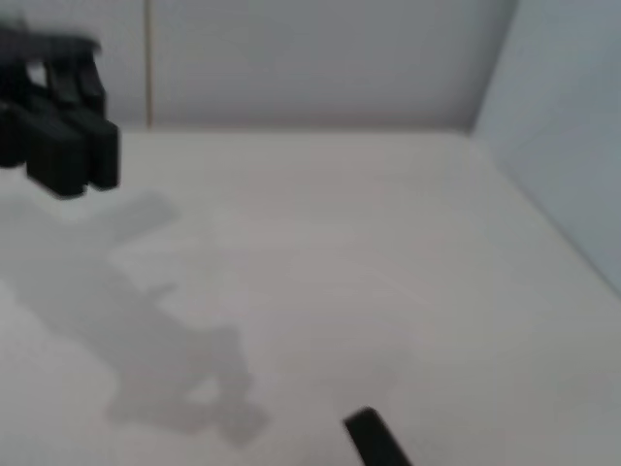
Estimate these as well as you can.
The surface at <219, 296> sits 47 centimetres from the camera.
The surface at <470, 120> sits 77 centimetres from the camera.
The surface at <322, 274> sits 51 centimetres from the camera.
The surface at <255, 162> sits 65 centimetres from the camera.
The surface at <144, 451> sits 36 centimetres from the camera.
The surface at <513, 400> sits 42 centimetres from the camera.
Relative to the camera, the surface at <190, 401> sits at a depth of 39 centimetres.
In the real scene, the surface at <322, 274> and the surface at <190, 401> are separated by 17 centimetres, point to point.
